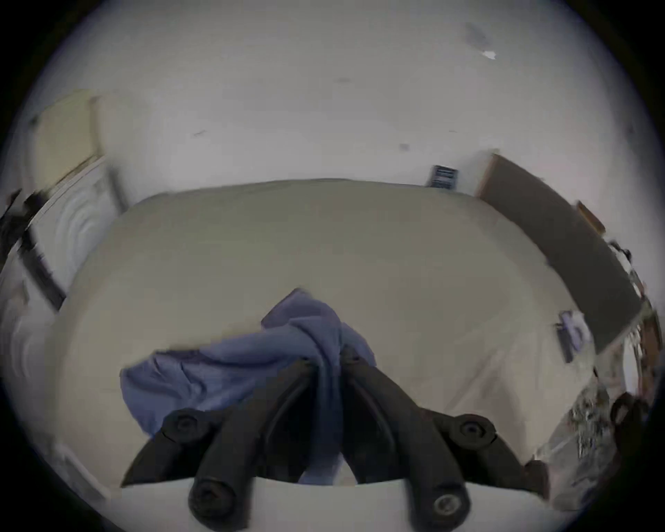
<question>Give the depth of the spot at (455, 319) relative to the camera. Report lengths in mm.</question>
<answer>359 mm</answer>
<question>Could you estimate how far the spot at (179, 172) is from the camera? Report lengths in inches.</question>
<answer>27 in</answer>
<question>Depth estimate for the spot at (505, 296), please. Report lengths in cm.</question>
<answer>41 cm</answer>
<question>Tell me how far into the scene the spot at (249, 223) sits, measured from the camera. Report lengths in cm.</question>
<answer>55 cm</answer>
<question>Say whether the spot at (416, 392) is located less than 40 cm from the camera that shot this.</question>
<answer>Yep</answer>
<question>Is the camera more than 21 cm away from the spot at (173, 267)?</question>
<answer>Yep</answer>
